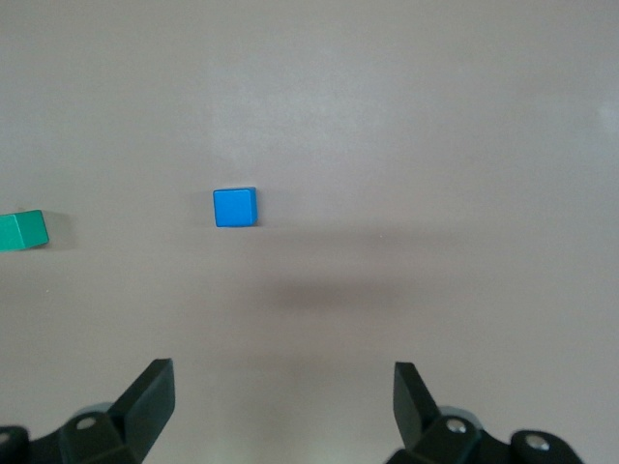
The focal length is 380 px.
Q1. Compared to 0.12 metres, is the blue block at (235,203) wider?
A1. No.

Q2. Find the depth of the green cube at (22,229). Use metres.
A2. About 0.515 metres from the camera.

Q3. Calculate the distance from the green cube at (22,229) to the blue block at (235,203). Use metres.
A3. It's about 0.302 metres.

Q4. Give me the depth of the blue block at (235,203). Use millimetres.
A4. Estimated at 501 millimetres.

